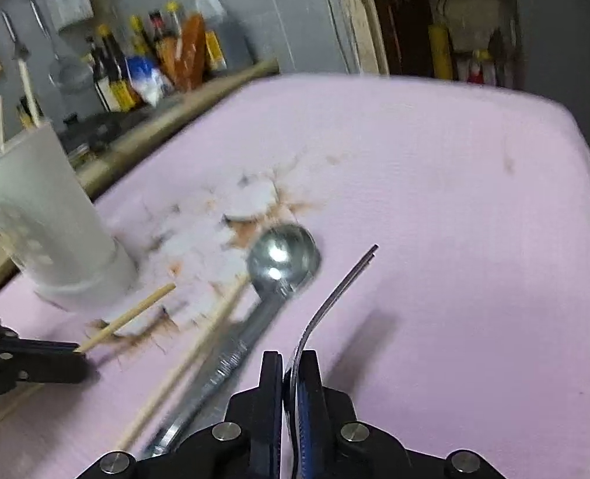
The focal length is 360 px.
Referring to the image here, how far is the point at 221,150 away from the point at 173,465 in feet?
1.142

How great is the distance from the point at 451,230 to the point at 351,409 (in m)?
0.132

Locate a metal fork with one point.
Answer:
[335, 293]

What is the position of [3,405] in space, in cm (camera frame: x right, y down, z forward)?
(-20.1, 10.9, 16.5)

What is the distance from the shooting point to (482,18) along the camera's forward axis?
55.00 inches

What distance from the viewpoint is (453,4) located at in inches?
56.71

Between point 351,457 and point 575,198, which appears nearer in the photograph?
point 351,457

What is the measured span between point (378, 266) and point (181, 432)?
0.416 feet

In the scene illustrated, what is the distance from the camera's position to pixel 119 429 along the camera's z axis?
0.471 feet

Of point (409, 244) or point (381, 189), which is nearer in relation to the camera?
point (409, 244)

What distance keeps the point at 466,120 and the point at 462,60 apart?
160.8 centimetres

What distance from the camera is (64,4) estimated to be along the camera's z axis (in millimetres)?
692

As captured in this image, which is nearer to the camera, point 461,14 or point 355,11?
point 355,11

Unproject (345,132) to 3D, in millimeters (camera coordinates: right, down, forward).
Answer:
(47, -99, 322)

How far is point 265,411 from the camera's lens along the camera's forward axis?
86 millimetres

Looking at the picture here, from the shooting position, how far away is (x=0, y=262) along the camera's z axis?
370mm

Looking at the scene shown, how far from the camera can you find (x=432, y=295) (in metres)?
0.156

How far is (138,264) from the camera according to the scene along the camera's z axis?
0.250 m
